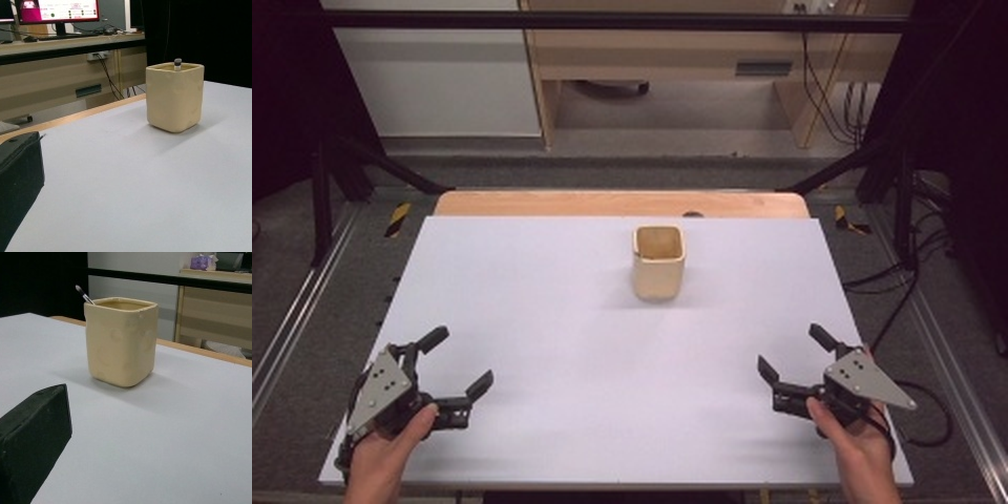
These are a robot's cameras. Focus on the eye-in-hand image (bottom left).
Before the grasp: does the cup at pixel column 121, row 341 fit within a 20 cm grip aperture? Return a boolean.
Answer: true
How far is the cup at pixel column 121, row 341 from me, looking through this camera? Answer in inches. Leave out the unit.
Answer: 11.2
